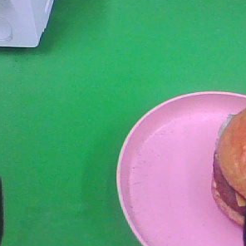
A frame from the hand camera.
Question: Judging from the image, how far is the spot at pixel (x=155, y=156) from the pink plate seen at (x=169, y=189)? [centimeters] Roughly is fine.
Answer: ~4 centimetres

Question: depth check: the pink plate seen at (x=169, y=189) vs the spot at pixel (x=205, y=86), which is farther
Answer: the spot at pixel (x=205, y=86)

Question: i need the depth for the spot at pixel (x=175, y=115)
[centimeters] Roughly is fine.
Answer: ~45 centimetres

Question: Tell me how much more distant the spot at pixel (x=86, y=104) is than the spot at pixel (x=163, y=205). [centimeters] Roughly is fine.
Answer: ~8 centimetres

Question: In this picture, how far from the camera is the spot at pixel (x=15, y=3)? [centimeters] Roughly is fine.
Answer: ~46 centimetres

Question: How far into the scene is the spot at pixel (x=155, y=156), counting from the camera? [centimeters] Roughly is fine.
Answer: ~42 centimetres

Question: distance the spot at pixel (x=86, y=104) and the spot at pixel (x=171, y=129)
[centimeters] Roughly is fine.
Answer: ~10 centimetres

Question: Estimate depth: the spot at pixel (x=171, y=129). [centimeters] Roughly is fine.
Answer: ~44 centimetres

